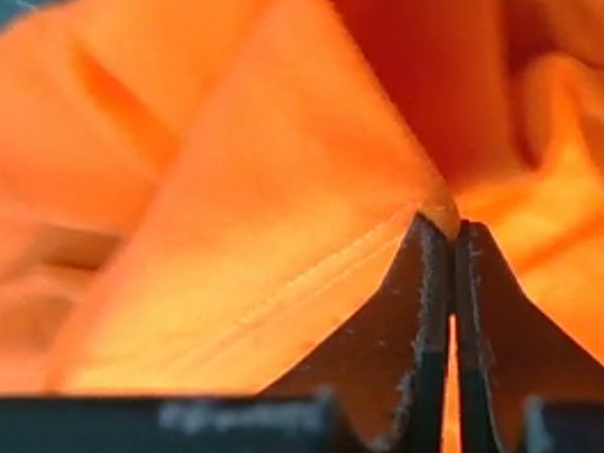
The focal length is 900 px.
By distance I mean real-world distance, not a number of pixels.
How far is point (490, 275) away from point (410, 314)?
0.056 feet

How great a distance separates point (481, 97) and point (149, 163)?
5.09 inches

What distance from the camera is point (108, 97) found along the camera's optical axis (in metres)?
0.247

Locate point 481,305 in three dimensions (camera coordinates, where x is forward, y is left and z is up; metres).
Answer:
(0.104, -0.021, -0.009)

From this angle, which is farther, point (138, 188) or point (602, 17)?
point (138, 188)

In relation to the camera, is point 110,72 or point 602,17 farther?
point 110,72

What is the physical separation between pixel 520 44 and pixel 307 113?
40 mm

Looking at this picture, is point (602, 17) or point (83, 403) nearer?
point (83, 403)

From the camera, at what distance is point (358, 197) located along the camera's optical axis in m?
0.157

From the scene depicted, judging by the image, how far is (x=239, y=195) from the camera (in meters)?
0.174

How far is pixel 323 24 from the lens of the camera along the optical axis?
0.504 feet

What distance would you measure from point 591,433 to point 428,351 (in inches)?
2.34

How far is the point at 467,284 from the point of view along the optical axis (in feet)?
0.367

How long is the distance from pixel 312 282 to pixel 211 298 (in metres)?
0.025

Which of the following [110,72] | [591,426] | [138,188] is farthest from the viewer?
[138,188]

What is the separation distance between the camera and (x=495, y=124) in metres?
0.147

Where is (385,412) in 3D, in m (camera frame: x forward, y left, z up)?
(0.075, -0.007, -0.015)

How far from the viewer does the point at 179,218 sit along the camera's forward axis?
0.612ft

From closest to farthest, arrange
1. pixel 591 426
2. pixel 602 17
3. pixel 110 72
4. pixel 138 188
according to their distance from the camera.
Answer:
pixel 591 426
pixel 602 17
pixel 110 72
pixel 138 188

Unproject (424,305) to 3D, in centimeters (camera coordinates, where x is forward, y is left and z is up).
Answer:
(10.5, -1.4, -0.9)

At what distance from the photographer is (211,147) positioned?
17.6 centimetres

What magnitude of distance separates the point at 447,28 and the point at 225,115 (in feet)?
0.148

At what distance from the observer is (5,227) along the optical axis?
1.149ft
